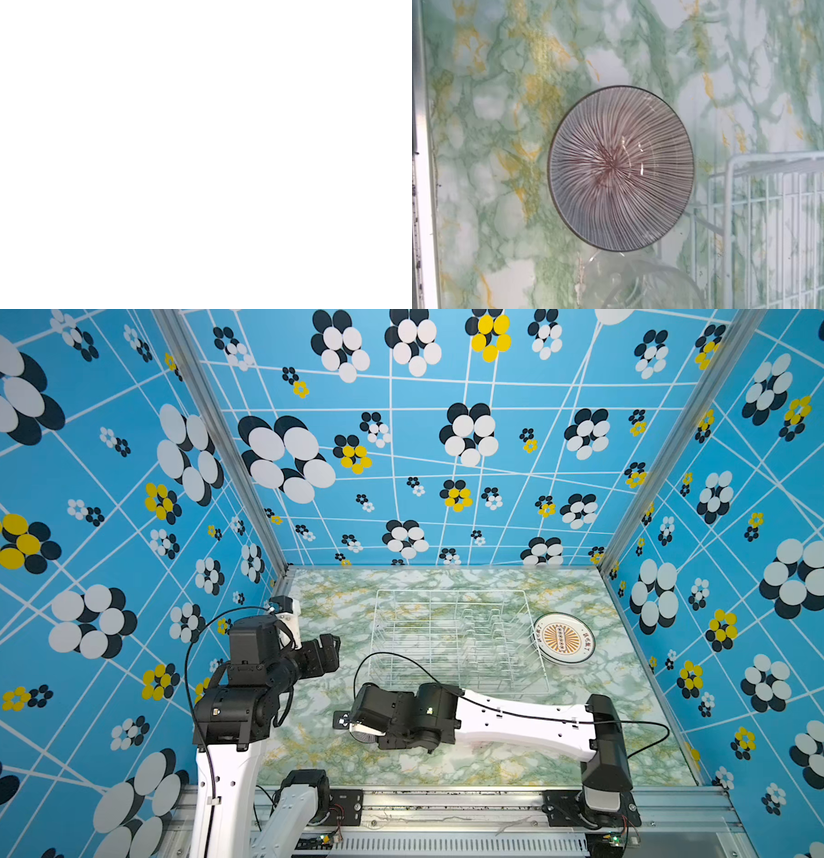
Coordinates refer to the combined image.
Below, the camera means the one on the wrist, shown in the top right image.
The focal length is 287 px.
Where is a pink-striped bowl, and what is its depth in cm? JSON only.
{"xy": [621, 170], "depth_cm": 25.9}
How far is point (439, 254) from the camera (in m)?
0.215
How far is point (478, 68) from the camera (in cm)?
21.9
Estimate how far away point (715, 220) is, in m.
0.316
